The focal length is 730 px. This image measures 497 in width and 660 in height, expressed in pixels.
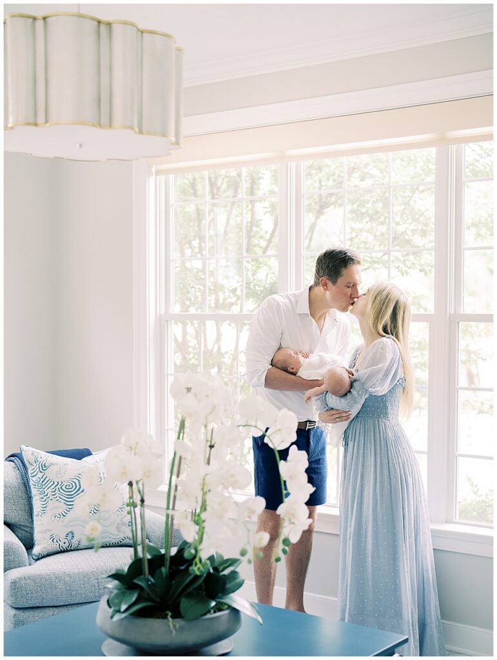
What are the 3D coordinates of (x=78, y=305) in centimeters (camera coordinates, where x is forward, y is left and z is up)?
(487, 114, 16)

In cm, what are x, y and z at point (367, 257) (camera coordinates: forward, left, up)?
(397, -65, 39)

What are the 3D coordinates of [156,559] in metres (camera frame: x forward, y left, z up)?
(1.93, 0.24, -0.61)

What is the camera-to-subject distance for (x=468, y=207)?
3.69 meters

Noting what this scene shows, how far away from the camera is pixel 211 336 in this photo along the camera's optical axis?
449cm

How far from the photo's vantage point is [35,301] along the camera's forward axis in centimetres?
484

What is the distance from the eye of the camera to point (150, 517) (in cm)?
342

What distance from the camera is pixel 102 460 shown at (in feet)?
11.9

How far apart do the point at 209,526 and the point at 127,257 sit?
123 inches

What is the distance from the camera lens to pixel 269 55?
13.1 feet

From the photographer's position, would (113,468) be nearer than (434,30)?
Yes

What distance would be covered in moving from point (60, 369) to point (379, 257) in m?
2.34

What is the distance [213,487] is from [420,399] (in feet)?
7.61

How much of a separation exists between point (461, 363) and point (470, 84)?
137cm

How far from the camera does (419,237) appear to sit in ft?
12.5

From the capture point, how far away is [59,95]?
1.99 meters

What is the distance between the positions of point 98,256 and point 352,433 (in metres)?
2.22

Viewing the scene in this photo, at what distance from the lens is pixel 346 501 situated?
341cm

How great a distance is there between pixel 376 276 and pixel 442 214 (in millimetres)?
476

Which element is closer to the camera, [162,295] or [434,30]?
[434,30]

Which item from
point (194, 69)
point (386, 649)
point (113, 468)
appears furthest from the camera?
point (194, 69)

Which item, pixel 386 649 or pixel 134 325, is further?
pixel 134 325

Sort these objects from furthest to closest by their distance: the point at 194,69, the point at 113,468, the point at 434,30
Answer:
the point at 194,69 → the point at 434,30 → the point at 113,468
